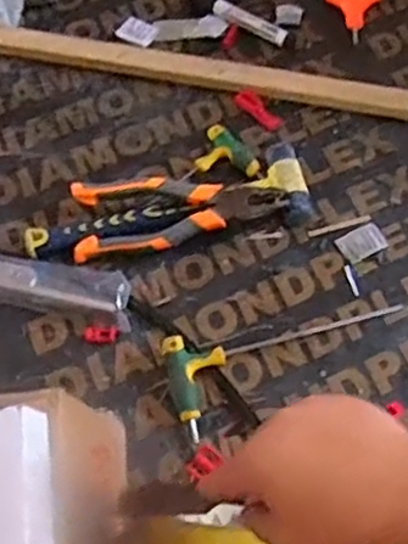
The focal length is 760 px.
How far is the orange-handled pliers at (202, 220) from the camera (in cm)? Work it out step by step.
Edges: (82, 204), (279, 190)
Physical size across the view: about 17.8 cm
Size in pixels = sqrt((279 - 82)^2 + (204 - 190)^2) = 197 px
Distance from the camera = focal length * physical size / size in pixels = 760 * 17.8 / 197 = 68.7 cm
